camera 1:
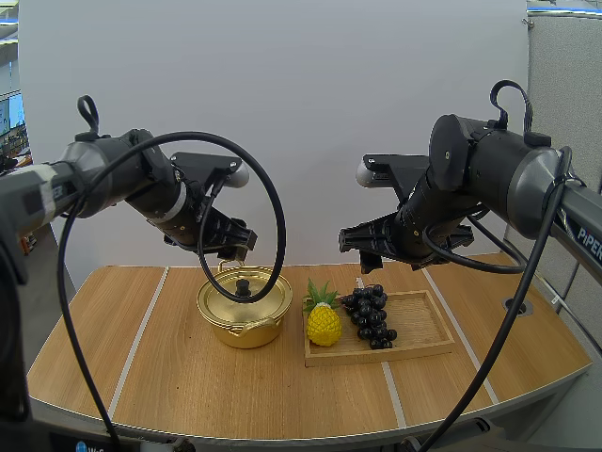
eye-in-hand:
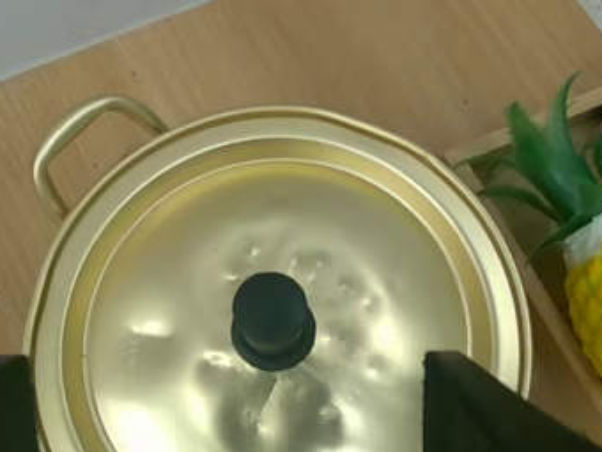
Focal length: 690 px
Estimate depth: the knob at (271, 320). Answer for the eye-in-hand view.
approx. 20.8 cm
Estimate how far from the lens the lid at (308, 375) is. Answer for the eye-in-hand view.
approx. 22.4 cm
